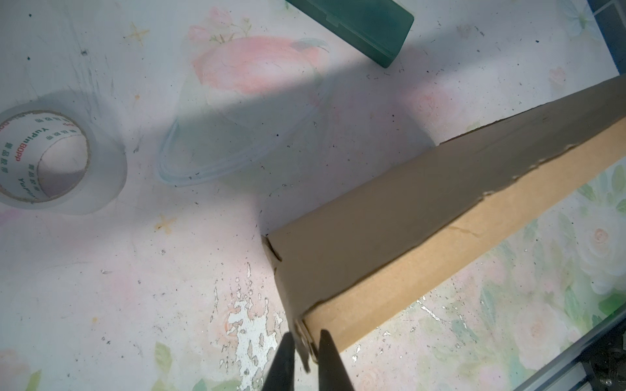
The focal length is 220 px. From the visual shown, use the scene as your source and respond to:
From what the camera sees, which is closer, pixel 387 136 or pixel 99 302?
pixel 99 302

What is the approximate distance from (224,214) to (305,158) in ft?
0.40

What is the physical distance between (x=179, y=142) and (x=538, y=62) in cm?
59.4

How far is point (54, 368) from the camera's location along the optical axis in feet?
0.73

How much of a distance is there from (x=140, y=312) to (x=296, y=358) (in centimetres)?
18.2

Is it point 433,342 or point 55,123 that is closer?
point 55,123

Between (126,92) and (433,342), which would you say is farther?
(433,342)

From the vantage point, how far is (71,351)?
0.739 feet

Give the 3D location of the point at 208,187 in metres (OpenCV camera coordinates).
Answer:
(-0.116, -0.029, 0.264)

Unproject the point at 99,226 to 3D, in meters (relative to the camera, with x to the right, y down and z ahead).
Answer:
(-0.224, 0.012, 0.240)

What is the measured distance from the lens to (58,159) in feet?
0.79

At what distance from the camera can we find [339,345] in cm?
9.3

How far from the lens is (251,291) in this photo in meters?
0.26

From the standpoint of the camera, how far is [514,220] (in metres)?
0.11

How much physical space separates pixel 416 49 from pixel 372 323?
39.9 centimetres

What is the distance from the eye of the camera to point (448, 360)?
0.30 meters

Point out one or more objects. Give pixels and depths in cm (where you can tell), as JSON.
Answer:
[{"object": "tape roll", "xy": [44, 155], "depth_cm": 23.6}, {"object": "clear round lid", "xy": [244, 135]}]

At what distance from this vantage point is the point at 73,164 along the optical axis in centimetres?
24.2
